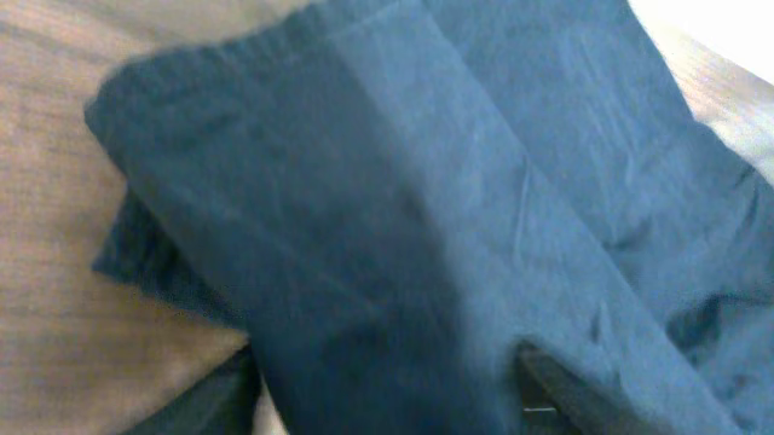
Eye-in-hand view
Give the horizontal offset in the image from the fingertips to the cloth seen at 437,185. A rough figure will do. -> right by 2 centimeters
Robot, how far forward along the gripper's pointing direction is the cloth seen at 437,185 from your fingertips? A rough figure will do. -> approx. 8 centimeters
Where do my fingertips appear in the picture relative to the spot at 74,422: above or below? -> above
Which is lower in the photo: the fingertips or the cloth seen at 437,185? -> the fingertips
